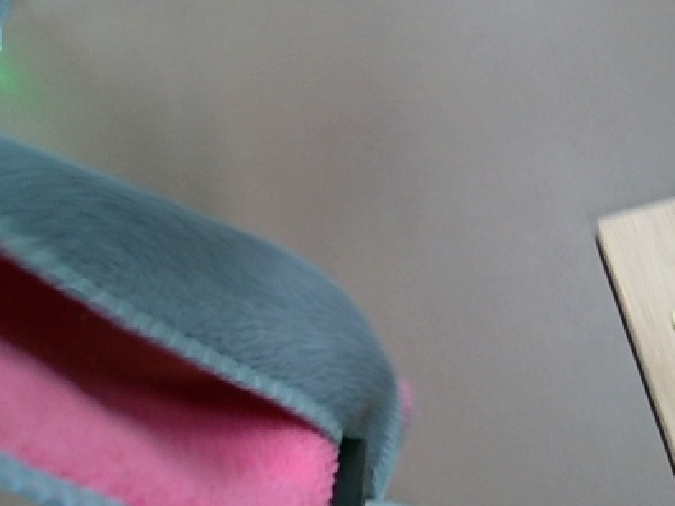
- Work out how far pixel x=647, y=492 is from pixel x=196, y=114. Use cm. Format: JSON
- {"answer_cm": 50.2}
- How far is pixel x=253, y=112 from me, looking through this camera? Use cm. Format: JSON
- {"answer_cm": 60.7}
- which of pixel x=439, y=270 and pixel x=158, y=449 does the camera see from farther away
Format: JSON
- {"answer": "pixel x=439, y=270"}
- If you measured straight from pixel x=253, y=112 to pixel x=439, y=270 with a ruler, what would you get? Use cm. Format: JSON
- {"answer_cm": 24.6}
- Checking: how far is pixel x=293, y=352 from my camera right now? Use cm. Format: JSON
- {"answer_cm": 15.1}
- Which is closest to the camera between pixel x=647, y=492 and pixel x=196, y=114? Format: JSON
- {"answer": "pixel x=647, y=492"}
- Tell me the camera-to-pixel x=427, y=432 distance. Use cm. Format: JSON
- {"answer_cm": 44.4}
